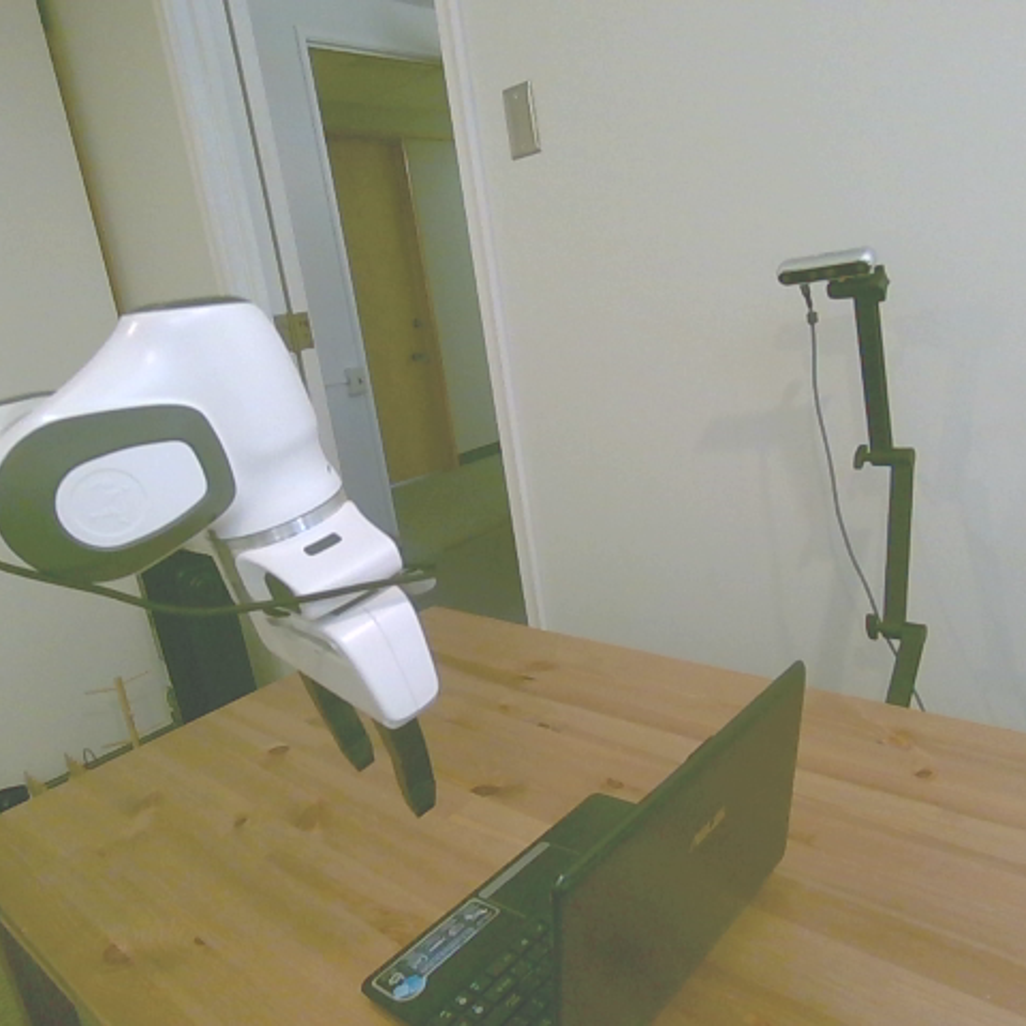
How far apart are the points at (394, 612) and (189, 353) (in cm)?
18.3
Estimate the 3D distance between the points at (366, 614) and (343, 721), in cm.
17.8
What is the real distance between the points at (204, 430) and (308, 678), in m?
0.233
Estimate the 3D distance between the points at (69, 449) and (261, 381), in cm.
10.6
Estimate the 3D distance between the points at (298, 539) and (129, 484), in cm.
10.2
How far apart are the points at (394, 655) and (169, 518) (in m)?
0.143
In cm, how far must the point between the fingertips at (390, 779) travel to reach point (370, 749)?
4.1
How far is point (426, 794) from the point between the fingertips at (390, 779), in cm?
4.9
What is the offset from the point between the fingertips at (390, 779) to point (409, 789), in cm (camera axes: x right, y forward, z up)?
2.3, -4.9, 0.8
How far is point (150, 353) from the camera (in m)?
0.452
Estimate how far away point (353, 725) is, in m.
0.631
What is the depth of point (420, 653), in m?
0.498
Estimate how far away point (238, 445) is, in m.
0.472
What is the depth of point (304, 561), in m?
0.491
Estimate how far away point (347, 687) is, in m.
0.527
